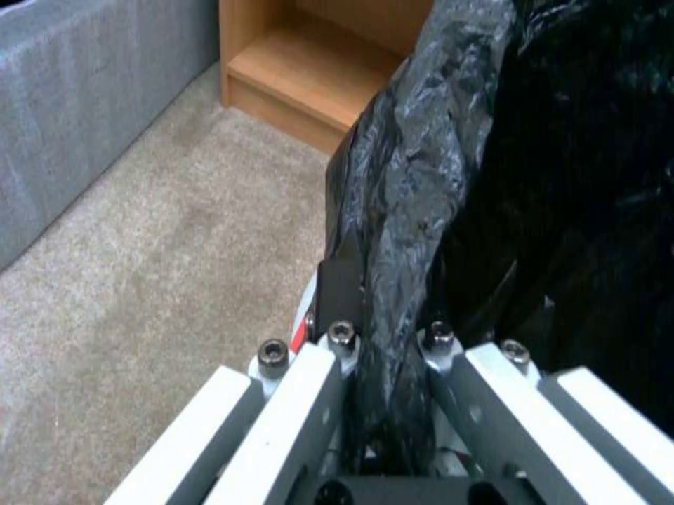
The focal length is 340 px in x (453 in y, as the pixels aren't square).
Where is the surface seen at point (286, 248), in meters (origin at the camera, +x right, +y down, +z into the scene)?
(-0.073, -0.003, 0.511)

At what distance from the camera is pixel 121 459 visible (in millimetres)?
333

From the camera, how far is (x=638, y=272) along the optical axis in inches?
7.21

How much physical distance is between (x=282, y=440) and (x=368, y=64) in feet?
2.353

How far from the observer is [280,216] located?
0.541 m

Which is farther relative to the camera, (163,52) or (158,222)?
(163,52)

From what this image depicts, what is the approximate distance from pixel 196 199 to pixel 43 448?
29.2 centimetres

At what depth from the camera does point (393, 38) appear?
742 millimetres

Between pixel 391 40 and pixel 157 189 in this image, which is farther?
pixel 391 40

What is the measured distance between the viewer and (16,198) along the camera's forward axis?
0.382m

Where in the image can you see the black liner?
[400, 231]

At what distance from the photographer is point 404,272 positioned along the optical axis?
0.324 feet

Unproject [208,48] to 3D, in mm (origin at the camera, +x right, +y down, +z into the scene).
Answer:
(-255, -305, 679)

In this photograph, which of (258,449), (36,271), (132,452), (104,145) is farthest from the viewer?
(104,145)

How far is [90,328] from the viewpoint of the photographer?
390 millimetres

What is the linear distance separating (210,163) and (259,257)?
17.1cm

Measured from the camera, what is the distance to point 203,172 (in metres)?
0.555

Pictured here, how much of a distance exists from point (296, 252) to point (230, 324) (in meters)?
0.129
